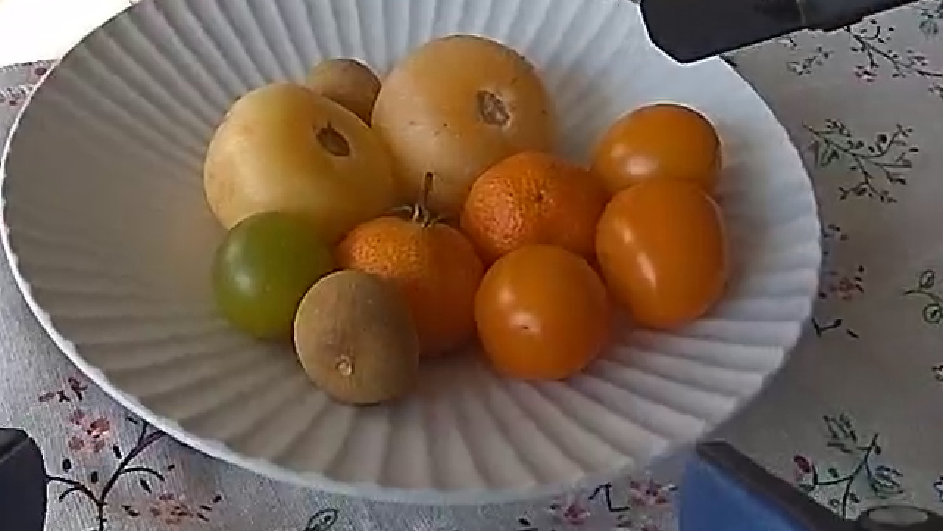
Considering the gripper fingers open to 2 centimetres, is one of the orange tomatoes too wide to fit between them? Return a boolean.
true
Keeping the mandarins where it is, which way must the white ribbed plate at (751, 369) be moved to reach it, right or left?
left
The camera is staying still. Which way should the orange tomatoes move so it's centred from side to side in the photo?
left
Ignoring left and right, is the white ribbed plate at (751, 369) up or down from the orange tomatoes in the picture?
down
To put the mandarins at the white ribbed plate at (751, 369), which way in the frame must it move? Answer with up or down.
down
